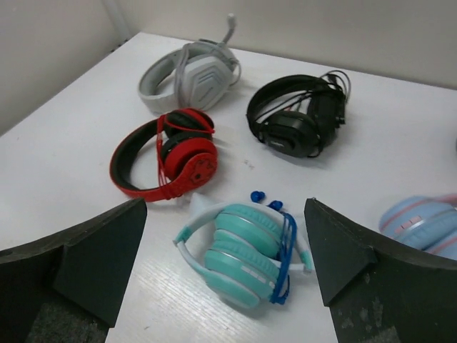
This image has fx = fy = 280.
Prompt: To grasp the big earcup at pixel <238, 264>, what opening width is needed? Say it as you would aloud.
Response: Eight centimetres

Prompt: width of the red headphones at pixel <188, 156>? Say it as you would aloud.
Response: Seventeen centimetres

